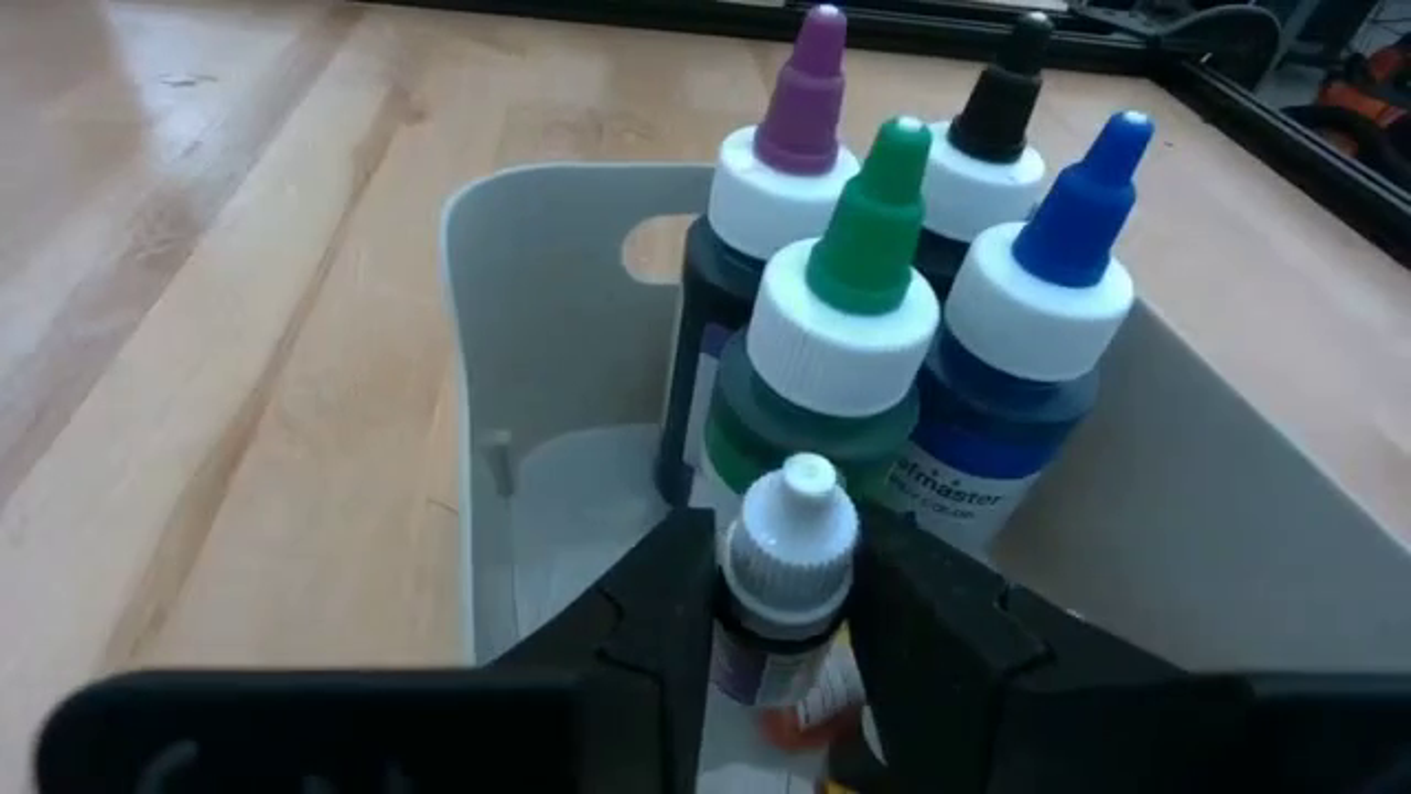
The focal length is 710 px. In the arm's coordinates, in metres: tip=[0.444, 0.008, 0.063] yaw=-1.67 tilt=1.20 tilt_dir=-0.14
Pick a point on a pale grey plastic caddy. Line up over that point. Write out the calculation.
Pale grey plastic caddy: pixel (530, 287)
Spot straight below the gripper: (726, 711)
Error right in the image ≈ -0.052 m
Error up in the image ≈ 0.071 m
Image right, in the arm's axes = (cos(yaw), sin(yaw)) = (cos(-1.67), sin(-1.67)) = (-0.099, -0.995)
Image up, in the arm's axes = (-sin(yaw), cos(yaw)) = (0.995, -0.099)
Move = error right · image right + error up · image up = -0.052 · (-0.099, -0.995) + 0.071 · (0.995, -0.099) = (0.076, 0.045) m
Target = tip + move = (0.444, 0.008) + (0.076, 0.045) = (0.520, 0.053) m
Length of the move = √(0.076² + 0.045²) = 0.088 m
Lined up to begin with (within 0.02 m)? 0.088 ≥ 0.02, so no
